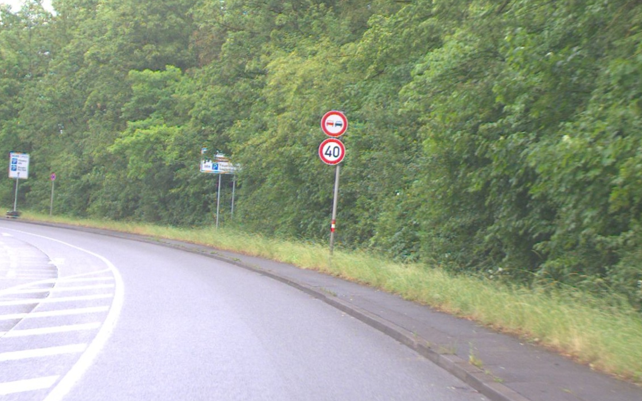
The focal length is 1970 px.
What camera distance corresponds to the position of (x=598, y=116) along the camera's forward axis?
85.3 feet

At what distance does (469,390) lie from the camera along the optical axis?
17.1 m

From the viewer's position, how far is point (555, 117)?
29.9 metres

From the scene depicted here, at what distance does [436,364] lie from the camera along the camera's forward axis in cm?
1988

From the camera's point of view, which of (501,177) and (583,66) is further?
(501,177)

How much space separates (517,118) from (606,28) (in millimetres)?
1924

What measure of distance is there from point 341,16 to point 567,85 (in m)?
36.4

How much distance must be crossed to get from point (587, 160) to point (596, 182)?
2604 mm

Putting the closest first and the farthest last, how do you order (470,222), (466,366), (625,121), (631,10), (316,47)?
(466,366), (625,121), (631,10), (470,222), (316,47)

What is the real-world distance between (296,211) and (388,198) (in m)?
20.6

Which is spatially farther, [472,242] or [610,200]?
[472,242]

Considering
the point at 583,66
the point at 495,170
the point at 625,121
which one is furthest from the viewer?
the point at 495,170

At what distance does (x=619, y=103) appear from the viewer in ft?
86.9

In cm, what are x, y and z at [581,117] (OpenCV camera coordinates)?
(394, -124, 2979)

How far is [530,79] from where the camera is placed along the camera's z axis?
28.4 m

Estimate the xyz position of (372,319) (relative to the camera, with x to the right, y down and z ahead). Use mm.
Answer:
(715, 1650, 27357)

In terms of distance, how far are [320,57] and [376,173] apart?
14913mm

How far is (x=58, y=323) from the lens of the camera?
25.5 metres

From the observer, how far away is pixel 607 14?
28896mm

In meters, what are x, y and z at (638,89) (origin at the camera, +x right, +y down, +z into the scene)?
(4.14, -1.43, 25.66)

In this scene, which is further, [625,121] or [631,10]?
[631,10]

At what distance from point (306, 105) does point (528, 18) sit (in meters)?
29.2

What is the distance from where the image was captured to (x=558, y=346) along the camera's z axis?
2123cm
